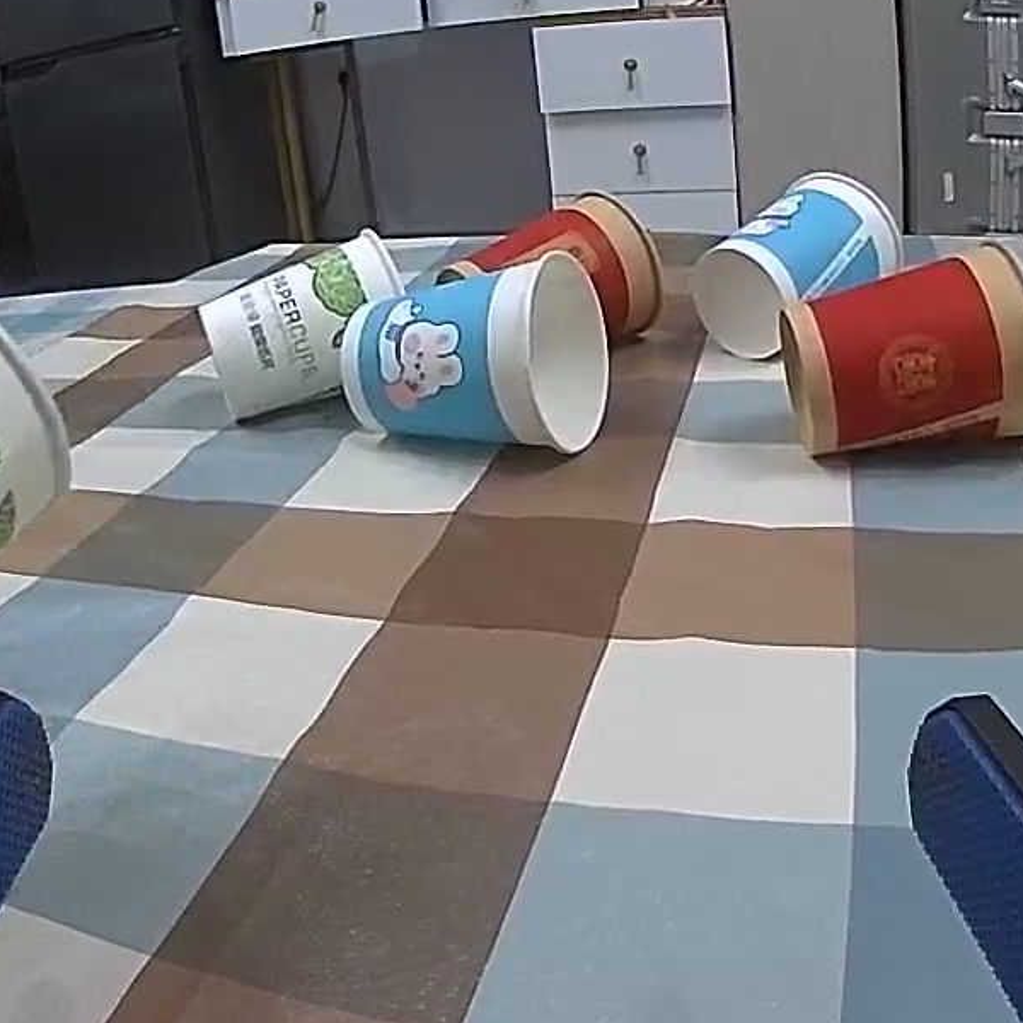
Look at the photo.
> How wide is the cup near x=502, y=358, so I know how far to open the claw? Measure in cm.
6.1 centimetres
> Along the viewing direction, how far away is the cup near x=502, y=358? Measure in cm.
36.2 centimetres
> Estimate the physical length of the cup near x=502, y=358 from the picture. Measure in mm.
102 millimetres
